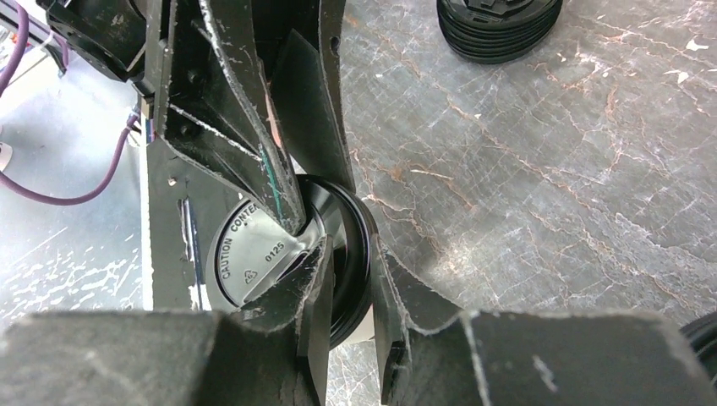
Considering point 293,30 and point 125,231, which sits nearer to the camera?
point 293,30

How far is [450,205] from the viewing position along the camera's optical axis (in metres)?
0.27

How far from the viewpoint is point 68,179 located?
0.49 metres

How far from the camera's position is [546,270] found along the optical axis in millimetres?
227

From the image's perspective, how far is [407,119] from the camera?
310 millimetres

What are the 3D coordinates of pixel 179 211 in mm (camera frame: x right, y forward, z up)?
(-180, 370, -8)

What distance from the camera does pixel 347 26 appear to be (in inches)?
15.13

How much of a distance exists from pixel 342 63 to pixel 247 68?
0.24 m

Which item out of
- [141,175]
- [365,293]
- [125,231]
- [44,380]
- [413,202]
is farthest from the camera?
[141,175]

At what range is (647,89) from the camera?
0.24m

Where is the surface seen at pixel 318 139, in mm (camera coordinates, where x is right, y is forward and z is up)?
(-20, 190, 33)

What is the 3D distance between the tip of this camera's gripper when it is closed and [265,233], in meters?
0.05

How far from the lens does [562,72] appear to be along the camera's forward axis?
0.27 meters

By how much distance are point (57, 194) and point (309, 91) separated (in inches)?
19.13

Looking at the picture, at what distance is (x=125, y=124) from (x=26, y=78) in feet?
1.28

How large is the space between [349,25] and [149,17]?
0.27 m

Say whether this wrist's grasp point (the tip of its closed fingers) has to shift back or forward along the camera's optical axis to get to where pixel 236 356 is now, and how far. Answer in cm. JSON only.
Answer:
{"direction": "back", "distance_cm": 11.2}

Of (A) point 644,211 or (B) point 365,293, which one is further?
(A) point 644,211

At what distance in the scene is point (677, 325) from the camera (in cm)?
19.3

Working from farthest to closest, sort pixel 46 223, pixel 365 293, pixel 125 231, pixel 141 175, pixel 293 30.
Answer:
pixel 46 223 > pixel 141 175 > pixel 125 231 > pixel 293 30 > pixel 365 293

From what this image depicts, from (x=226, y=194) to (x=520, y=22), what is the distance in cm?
29.1

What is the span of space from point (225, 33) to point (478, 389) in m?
0.14

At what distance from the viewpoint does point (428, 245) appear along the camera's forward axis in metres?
0.26

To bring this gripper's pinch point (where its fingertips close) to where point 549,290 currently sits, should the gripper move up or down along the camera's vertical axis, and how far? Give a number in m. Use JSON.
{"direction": "down", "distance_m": 0.036}

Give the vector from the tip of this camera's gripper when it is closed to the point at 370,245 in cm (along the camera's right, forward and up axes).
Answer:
(0.7, 0.0, 0.0)

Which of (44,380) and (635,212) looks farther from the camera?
(635,212)

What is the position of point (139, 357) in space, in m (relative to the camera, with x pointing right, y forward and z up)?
(-0.019, 0.031, -0.013)
